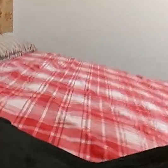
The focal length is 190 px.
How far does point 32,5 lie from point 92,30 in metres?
0.59

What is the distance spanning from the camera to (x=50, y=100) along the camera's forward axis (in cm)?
54.4

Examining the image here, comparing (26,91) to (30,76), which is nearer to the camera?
(26,91)

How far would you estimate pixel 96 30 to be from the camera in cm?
183.8

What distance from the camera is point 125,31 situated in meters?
1.88

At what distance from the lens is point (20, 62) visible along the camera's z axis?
0.90 meters

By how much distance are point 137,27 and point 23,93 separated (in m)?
1.67

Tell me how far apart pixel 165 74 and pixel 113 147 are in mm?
1836

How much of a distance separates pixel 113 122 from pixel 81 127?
0.11 meters

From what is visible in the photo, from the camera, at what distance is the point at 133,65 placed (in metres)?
1.95

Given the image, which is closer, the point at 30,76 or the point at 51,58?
the point at 30,76

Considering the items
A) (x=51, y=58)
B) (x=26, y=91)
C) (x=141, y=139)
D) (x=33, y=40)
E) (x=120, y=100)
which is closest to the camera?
(x=141, y=139)

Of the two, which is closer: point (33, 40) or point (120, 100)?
point (120, 100)

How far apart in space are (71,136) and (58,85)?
0.998 feet

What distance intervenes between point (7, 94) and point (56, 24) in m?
1.38

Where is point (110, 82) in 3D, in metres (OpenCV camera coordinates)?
(0.128, -0.013, 0.927)

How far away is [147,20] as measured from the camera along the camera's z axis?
188.4 centimetres

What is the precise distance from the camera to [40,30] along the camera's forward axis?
1.75 m

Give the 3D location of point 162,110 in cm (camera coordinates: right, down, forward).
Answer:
(33.3, 8.4, 76.0)

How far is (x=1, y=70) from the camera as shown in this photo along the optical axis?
0.71 metres

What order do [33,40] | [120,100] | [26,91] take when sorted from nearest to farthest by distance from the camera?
1. [26,91]
2. [120,100]
3. [33,40]

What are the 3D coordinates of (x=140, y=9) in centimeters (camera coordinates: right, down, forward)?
(62.4, -78.4, 185.7)

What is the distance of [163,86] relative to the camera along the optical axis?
1253 mm
